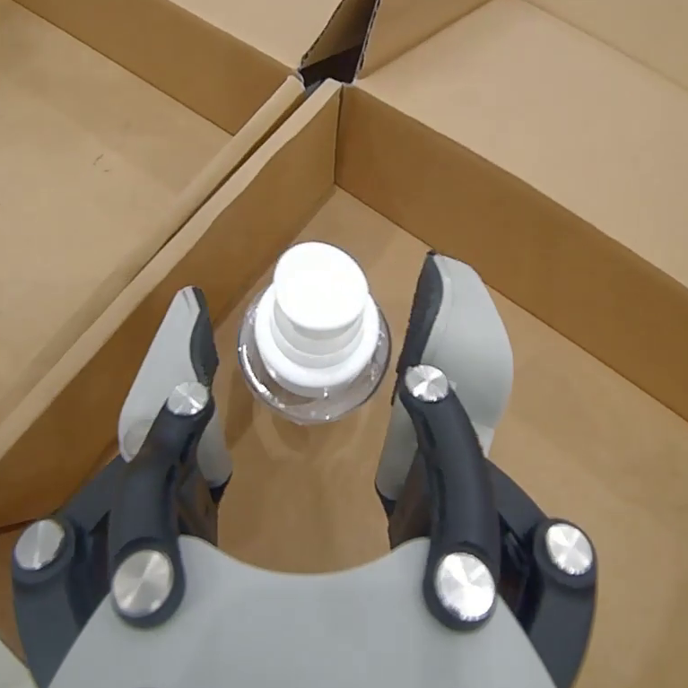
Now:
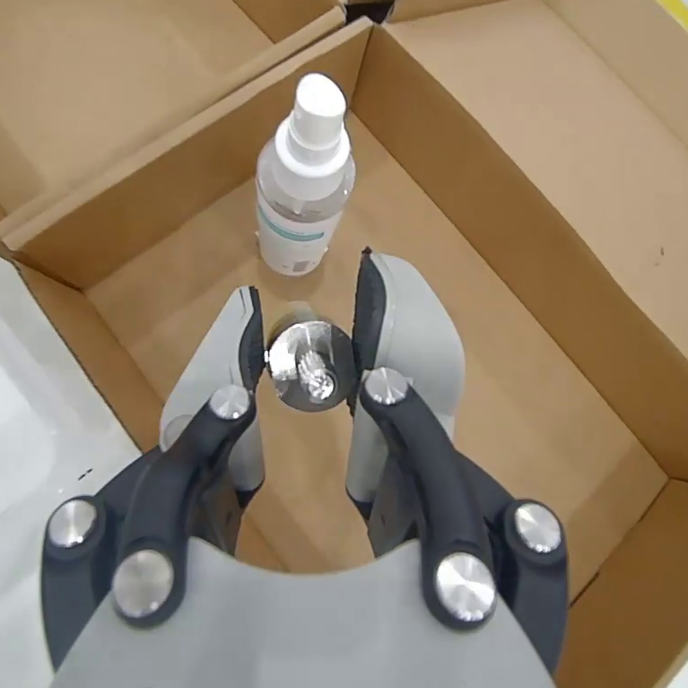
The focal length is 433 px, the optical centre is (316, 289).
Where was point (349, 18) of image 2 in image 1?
[309, 84]
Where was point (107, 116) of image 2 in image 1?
[45, 273]
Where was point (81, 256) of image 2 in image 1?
[36, 489]
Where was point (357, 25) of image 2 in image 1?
[323, 92]
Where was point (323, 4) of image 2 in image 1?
[275, 77]
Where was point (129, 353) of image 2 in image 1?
hidden
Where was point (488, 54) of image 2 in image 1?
[489, 78]
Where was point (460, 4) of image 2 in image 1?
[436, 28]
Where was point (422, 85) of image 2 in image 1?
[425, 143]
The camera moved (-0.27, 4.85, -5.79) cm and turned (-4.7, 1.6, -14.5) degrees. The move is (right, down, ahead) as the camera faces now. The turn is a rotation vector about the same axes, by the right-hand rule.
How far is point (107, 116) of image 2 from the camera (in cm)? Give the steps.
Match in image 1: (45, 273)
Lens distortion: small
Without the rotation = (45, 273) rotated by (4.7, -1.6, 14.5) degrees = (42, 166)
Parallax in x = 42 - 107 = -65 px
Pixels from centre = 42 - 316 = -274 px
Depth = (focal length * move right - pixels from centre * move ahead) / parallax = (433 * (-0.27) - (-274) * (-5.79)) / (-65) = (-116.91 - 1586.46) / (-65) = -1703.37 / (-65) = 26.2 cm
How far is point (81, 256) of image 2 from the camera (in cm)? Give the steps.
Match in image 1: (36, 489)
Lens distortion: small
Without the rotation = (36, 489) rotated by (4.7, -1.6, 14.5) degrees = (-10, 375)
Parallax in y = 375 - 256 = 119 px
Pixels from centre = 375 - 289 = 86 px
Depth = (focal length * move down - pixels from centre * move ahead) / parallax = (433 * 4.85 - 86 * (-5.79)) / 119 = (2100.05 - (-497.94)) / 119 = 2597.99 / 119 = 21.8 cm
